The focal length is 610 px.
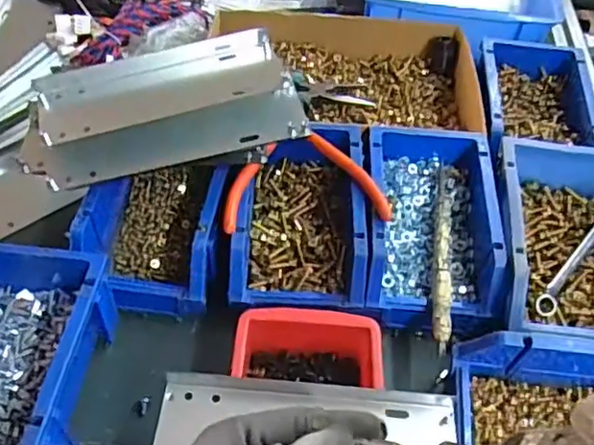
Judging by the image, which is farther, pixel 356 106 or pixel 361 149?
pixel 356 106

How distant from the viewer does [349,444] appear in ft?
0.95

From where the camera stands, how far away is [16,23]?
2.189 feet

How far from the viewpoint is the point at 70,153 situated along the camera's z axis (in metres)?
0.43

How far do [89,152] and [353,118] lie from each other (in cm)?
26.9

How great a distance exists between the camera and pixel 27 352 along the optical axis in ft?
1.40

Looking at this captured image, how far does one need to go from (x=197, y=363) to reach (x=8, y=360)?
0.13 metres

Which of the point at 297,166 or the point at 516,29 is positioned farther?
the point at 516,29

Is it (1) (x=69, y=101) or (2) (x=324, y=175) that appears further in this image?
(2) (x=324, y=175)

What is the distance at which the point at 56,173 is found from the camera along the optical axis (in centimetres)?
43.7

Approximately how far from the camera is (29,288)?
1.492 feet

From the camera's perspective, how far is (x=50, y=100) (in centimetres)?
45.2

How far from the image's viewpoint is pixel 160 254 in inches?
19.50

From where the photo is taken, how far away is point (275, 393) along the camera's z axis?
38.7 centimetres

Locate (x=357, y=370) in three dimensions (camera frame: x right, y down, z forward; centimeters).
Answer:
(4.4, 10.8, 44.3)

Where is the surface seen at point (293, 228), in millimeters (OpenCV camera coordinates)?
(-3, 5, 496)

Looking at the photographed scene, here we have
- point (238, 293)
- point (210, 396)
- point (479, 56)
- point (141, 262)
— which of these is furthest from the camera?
point (479, 56)

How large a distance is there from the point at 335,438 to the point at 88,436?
0.21m

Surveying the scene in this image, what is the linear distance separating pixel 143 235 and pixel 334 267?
159mm

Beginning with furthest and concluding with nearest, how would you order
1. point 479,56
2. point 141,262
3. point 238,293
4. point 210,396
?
point 479,56 → point 141,262 → point 238,293 → point 210,396

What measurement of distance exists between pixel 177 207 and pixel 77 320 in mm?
146

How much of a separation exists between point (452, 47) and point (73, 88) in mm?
387

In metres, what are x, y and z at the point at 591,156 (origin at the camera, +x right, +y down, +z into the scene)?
(0.254, -0.057, 0.525)
